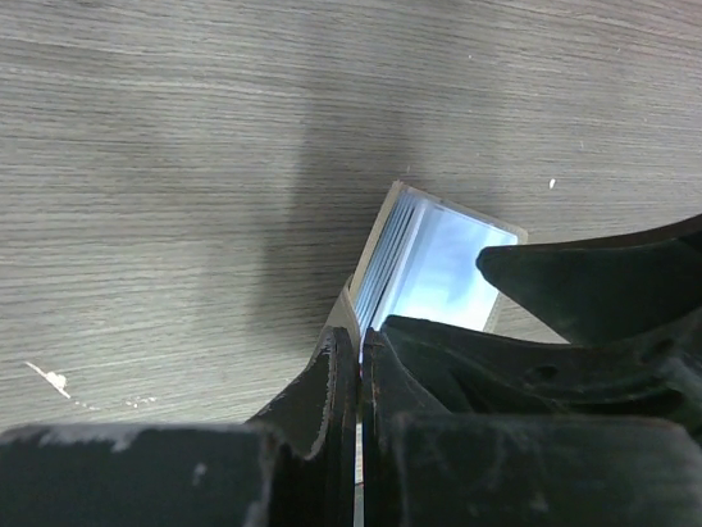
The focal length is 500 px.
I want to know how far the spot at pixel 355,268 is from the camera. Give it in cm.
Around 25.9 centimeters.
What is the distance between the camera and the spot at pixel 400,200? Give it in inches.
About 9.9 inches from the camera.
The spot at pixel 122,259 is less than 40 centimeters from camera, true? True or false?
True.
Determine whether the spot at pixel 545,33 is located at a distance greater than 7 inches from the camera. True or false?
True.
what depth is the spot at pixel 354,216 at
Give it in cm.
I'd say 24.9 centimeters.
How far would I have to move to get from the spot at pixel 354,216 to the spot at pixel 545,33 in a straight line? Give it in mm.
I'd say 141 millimeters.
